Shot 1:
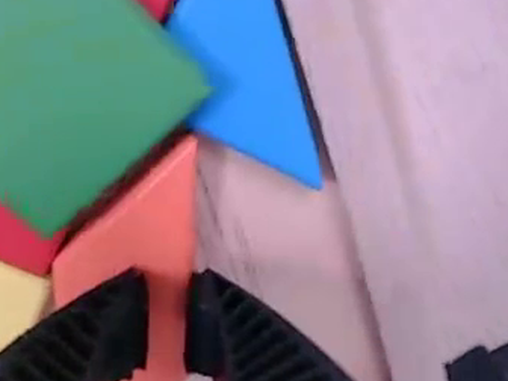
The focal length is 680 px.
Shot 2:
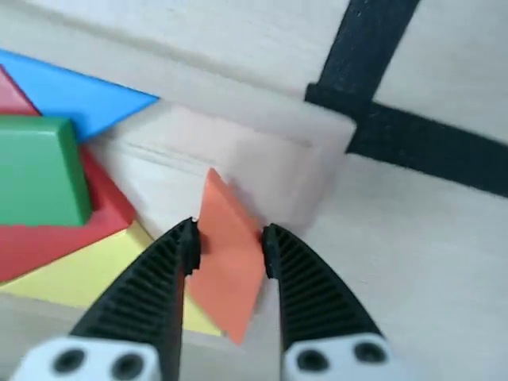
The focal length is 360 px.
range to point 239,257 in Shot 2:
129 millimeters
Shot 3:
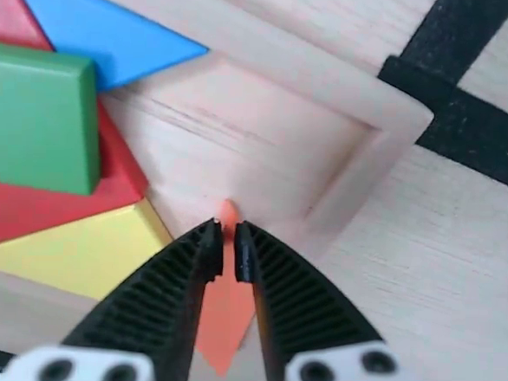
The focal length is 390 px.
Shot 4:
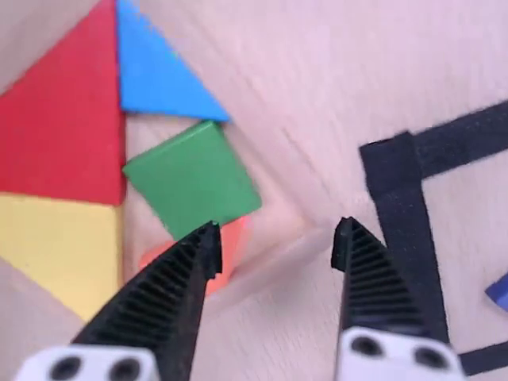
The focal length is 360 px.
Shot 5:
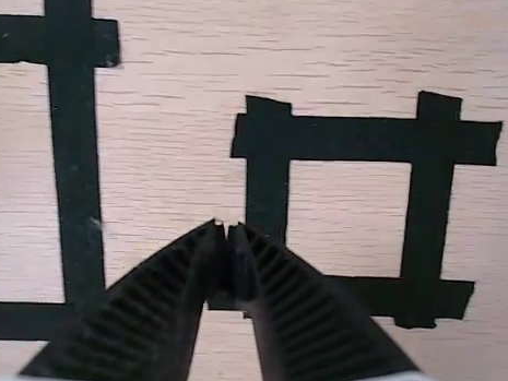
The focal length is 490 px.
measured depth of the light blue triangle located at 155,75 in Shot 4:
113 millimeters
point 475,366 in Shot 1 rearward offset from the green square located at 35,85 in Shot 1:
39 millimeters
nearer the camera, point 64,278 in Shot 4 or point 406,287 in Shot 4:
point 406,287 in Shot 4
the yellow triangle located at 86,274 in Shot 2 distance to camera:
147 millimeters
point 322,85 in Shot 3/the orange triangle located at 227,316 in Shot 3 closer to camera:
point 322,85 in Shot 3
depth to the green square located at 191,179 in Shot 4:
127 millimeters
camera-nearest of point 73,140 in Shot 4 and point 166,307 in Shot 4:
point 166,307 in Shot 4
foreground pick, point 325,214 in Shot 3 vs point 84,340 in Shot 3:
point 84,340 in Shot 3
